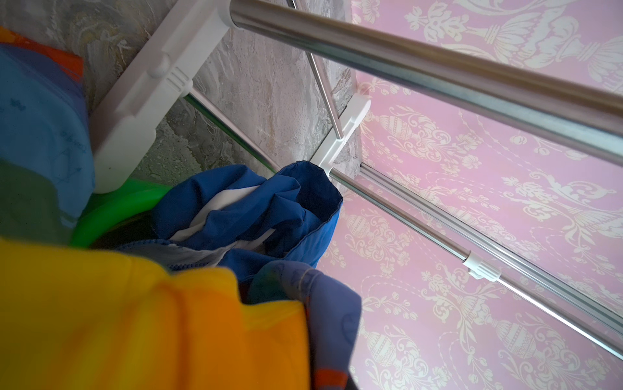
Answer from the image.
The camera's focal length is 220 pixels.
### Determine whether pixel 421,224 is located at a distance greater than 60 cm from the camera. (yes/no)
no

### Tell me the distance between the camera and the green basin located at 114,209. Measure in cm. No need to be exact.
16 cm

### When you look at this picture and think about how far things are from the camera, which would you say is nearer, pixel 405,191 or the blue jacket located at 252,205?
the blue jacket located at 252,205

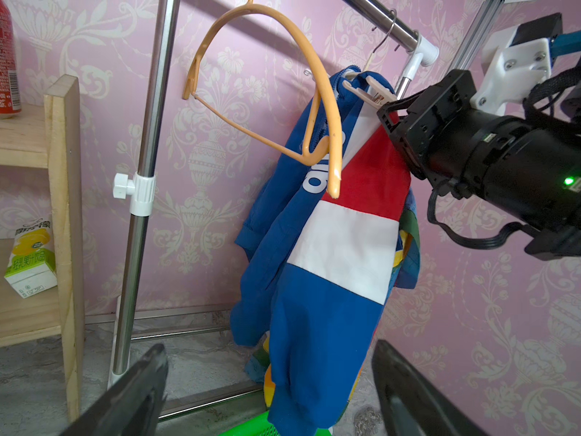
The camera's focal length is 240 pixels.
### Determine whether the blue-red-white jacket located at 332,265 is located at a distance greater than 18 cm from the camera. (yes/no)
yes

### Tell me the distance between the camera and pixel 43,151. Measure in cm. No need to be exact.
21 cm

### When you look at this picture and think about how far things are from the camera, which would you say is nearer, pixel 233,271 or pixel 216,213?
pixel 216,213

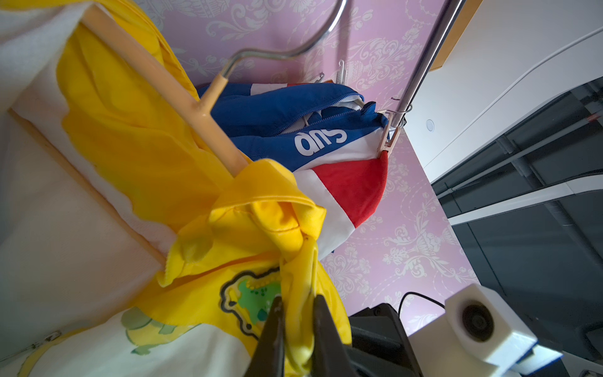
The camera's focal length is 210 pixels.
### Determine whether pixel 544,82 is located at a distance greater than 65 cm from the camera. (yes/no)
yes

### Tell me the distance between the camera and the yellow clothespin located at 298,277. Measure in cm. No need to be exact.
9 cm

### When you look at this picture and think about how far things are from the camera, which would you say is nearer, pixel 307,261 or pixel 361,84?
pixel 307,261

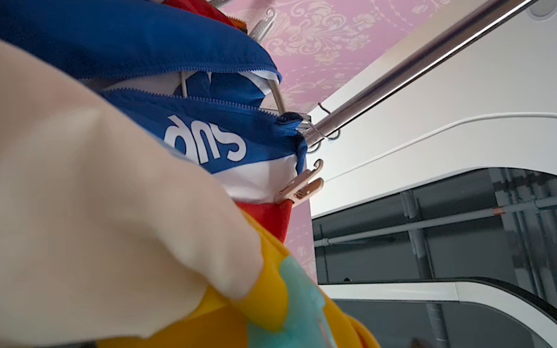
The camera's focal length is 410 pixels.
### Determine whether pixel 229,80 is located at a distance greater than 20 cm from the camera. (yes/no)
yes

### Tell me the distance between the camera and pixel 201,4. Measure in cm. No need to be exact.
56 cm

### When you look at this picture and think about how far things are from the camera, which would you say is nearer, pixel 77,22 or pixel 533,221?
pixel 77,22

